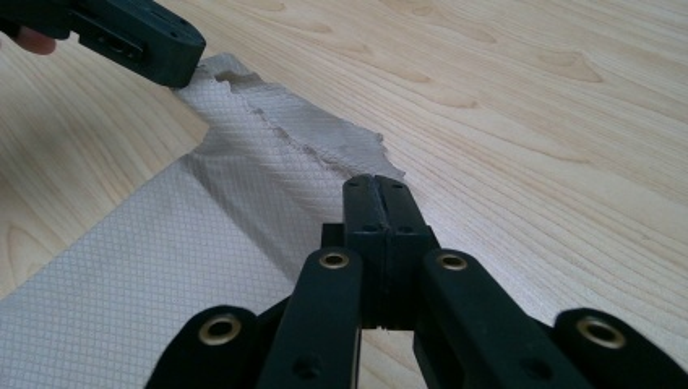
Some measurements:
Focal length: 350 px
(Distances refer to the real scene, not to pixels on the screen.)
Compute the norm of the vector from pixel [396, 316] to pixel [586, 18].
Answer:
Pixel [396, 316] and pixel [586, 18] are 10.4in apart.
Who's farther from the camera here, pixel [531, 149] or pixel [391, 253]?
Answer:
Seen from the camera, of pixel [531, 149] and pixel [391, 253] the further one is pixel [531, 149].
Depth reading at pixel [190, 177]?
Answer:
Pixel [190, 177] sits 7.5in from the camera.
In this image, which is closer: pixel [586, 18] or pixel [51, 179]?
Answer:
From the camera's viewpoint, the closer of pixel [586, 18] and pixel [51, 179] is pixel [51, 179].
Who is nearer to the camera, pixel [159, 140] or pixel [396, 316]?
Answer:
Between pixel [159, 140] and pixel [396, 316], the one more in the foreground is pixel [396, 316].
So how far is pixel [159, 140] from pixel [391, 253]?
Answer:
The straight-line distance between pixel [159, 140] and pixel [391, 253] is 7.3in.
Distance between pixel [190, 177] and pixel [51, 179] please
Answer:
The estimated distance from pixel [51, 179] to pixel [190, 177] is 3.3in.
